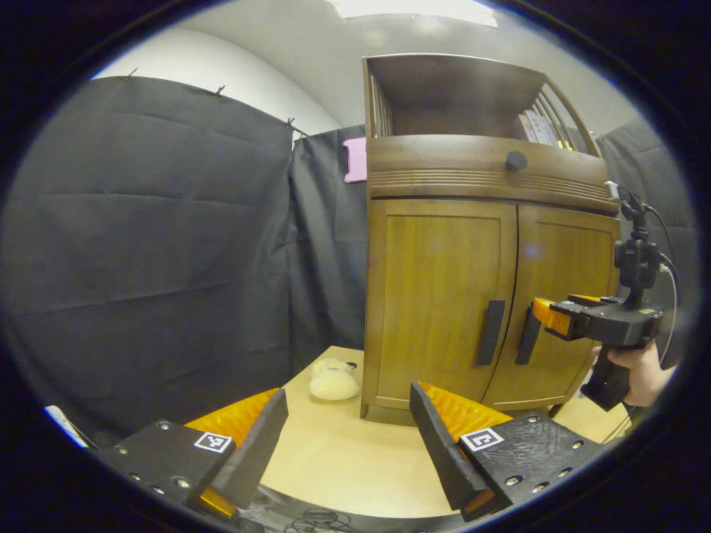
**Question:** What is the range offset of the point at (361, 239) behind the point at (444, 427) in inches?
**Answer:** 41.0

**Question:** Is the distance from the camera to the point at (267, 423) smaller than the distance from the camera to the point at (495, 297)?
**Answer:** Yes

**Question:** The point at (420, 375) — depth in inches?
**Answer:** 17.3

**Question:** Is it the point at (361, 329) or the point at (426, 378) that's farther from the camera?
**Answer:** point at (361, 329)

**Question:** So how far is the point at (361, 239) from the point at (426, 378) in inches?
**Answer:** 32.1

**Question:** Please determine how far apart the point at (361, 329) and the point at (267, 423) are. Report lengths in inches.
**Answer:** 43.2

